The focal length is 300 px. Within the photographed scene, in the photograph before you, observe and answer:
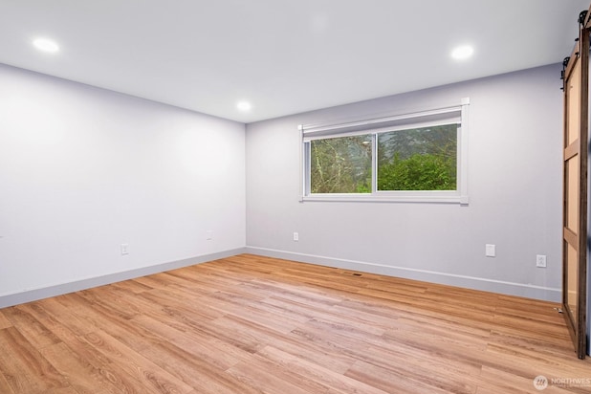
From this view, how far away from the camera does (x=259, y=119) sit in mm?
4906

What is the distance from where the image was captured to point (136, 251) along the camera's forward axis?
3772 mm

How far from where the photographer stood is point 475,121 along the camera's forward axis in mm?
3192

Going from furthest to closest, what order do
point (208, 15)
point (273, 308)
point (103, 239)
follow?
point (103, 239), point (273, 308), point (208, 15)

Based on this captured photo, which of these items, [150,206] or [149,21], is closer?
[149,21]

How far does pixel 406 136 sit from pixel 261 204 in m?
2.54

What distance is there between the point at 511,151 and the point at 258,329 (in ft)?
9.75

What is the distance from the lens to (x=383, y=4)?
6.30ft

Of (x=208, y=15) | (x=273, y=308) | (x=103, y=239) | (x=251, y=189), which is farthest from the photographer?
(x=251, y=189)

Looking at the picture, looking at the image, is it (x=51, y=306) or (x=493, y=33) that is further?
(x=51, y=306)

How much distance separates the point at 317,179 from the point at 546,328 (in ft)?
10.2

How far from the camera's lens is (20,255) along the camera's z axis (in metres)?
2.89

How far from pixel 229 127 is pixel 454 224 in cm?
365

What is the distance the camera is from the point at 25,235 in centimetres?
292

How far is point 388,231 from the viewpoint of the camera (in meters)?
3.75

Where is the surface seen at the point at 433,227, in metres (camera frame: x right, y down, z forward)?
(1.60, 0.35, 3.43)

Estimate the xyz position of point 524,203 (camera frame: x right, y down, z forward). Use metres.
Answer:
(2.28, 0.06, 2.93)

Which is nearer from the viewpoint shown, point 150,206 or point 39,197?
point 39,197

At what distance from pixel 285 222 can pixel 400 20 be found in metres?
3.25

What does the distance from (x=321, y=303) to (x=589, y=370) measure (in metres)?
1.84

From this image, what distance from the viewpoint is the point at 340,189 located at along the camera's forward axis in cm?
436

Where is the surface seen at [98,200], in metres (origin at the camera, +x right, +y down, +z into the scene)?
(-2.26, 0.04, 3.44)

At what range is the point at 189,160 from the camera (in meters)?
4.42
